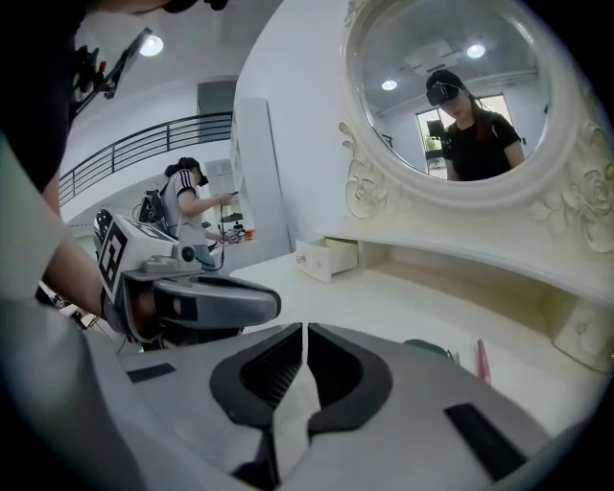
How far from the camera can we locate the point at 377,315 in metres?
0.19

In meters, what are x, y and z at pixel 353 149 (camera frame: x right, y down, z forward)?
(0.136, -0.295, 0.364)

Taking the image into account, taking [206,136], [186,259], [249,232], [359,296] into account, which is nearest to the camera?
[186,259]

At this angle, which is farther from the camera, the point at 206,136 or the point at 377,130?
the point at 206,136

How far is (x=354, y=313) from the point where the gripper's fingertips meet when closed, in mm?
137

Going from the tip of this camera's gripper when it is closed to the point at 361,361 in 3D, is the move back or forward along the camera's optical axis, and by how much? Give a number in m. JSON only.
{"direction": "back", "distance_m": 0.054}

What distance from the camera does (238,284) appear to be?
133mm

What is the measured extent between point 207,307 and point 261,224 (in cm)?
98.7

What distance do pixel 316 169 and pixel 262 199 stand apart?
0.51 m

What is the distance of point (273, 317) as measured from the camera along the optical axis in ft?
0.36

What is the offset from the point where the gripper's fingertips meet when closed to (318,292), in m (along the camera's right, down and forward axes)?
(0.029, 0.033, 0.174)

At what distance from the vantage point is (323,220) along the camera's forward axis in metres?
0.67

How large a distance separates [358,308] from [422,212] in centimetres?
24.9

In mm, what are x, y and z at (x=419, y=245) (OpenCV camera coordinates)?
(177, -6, 195)

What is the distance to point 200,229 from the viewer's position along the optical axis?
2.070ft

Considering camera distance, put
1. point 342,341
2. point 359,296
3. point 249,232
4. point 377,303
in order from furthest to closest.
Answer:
point 249,232, point 359,296, point 377,303, point 342,341

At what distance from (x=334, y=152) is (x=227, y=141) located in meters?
3.17

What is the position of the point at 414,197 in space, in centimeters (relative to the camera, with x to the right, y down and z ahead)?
(23.5, -11.5, 26.3)

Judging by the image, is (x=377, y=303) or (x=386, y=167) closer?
(x=377, y=303)

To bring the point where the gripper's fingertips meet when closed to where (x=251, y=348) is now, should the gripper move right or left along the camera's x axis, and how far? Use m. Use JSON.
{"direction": "left", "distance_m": 0.021}

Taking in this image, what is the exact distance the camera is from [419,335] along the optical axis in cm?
13.7

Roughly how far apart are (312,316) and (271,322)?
0.222 feet

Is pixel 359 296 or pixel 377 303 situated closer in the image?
pixel 377 303

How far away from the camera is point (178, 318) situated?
0.276 ft

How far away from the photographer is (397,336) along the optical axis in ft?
0.48

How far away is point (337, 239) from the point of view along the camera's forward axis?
408 mm

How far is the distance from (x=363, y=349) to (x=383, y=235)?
0.783ft
